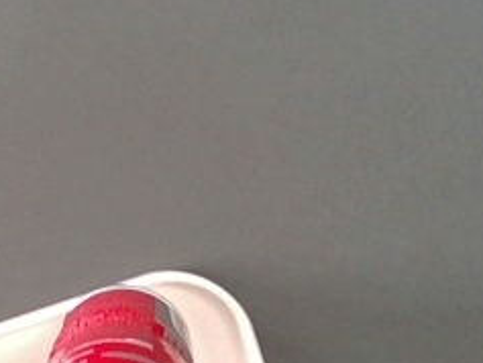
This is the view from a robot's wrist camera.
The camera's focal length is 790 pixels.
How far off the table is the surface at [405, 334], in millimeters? 0 mm
